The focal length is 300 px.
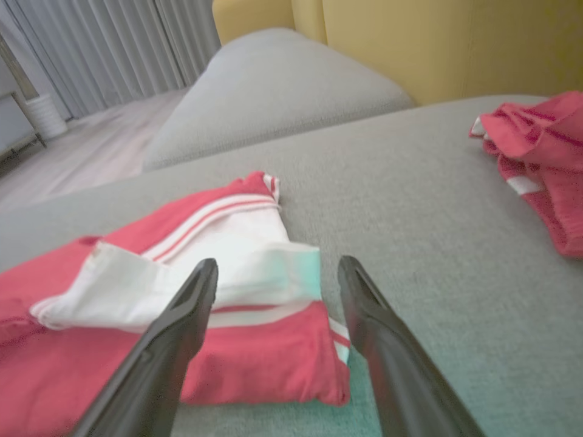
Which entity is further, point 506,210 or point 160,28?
point 160,28

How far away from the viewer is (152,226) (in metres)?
0.216

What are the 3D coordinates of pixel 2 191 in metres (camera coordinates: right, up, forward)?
(-1.872, 0.182, 1.804)

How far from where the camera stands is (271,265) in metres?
0.146

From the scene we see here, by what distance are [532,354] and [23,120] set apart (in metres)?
3.309

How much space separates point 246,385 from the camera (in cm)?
12.7

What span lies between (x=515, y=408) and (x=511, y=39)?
0.528m

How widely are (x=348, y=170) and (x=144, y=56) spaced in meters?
3.693

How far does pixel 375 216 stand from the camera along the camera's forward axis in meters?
0.214

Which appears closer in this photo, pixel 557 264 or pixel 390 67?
pixel 557 264

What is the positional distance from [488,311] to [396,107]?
19.46 inches

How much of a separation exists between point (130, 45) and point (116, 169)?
2.230 m

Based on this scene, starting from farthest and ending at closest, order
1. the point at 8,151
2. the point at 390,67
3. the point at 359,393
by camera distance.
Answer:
the point at 8,151, the point at 390,67, the point at 359,393

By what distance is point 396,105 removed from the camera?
0.567 m

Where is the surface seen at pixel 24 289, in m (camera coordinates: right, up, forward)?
(-0.182, -0.048, 0.187)

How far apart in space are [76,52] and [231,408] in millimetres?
4100

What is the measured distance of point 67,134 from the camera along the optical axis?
2777 millimetres

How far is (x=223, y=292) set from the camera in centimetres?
14.7

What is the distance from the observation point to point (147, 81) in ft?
10.814

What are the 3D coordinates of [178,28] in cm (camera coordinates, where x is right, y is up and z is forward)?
(-113.2, 190.9, 306.2)

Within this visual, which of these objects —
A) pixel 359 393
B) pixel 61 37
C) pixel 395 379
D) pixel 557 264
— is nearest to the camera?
pixel 395 379

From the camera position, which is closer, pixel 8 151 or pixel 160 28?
pixel 8 151

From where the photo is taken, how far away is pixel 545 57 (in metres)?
0.469
